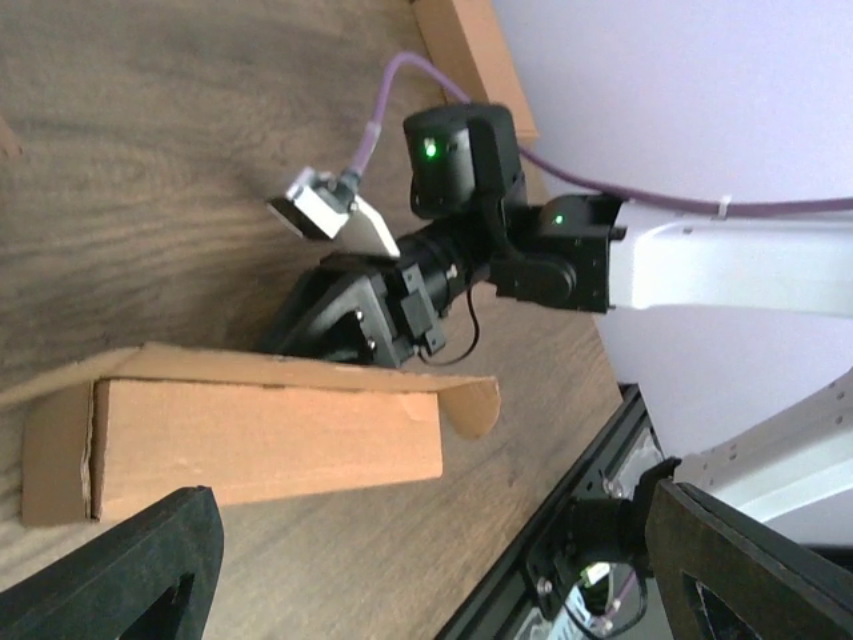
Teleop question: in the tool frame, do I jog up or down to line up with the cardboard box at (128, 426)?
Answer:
down
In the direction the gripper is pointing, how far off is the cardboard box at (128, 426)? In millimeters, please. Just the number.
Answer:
80
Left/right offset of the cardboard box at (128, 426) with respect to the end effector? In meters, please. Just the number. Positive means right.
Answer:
-0.109
